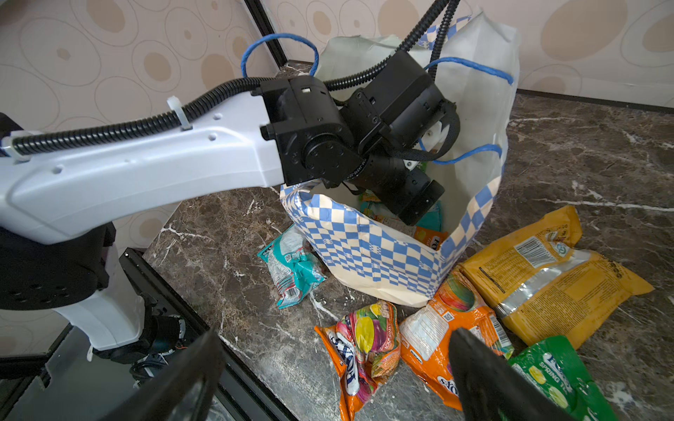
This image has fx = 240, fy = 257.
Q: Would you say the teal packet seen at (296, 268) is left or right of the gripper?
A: left
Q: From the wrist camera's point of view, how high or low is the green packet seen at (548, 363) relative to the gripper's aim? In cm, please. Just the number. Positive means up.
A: -19.2
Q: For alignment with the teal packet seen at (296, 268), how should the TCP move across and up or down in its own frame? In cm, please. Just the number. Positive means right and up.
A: [-7.3, -18.8]
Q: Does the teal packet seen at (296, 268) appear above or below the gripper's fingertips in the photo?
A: above
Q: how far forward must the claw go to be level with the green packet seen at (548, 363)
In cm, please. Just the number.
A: 11.5
